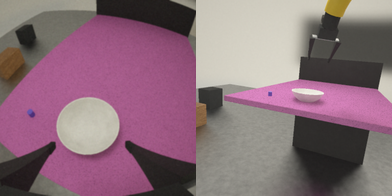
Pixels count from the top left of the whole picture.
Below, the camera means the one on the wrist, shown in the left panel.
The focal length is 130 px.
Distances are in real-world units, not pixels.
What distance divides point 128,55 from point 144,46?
17.3 centimetres

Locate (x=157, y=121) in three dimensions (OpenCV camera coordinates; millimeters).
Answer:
(210, 81, 406)

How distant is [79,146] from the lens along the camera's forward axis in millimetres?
340

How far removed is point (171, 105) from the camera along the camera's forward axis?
1.456ft

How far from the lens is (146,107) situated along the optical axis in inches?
17.31

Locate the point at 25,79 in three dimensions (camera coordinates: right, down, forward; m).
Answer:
(-0.343, -0.090, 0.531)

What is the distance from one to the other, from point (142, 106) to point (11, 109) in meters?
0.518

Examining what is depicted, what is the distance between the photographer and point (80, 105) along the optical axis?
0.405m

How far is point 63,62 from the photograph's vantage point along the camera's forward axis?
592mm

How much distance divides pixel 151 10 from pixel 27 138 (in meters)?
1.232

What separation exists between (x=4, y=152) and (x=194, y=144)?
1742 millimetres

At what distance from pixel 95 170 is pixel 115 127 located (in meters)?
0.139

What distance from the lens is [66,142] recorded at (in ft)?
1.071

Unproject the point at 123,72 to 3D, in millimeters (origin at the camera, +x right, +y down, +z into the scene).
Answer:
(113, -112, 547)

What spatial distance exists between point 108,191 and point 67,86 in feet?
1.334

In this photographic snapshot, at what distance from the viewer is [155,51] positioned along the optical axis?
66.9cm

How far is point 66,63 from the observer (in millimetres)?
586

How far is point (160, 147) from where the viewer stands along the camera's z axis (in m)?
0.350
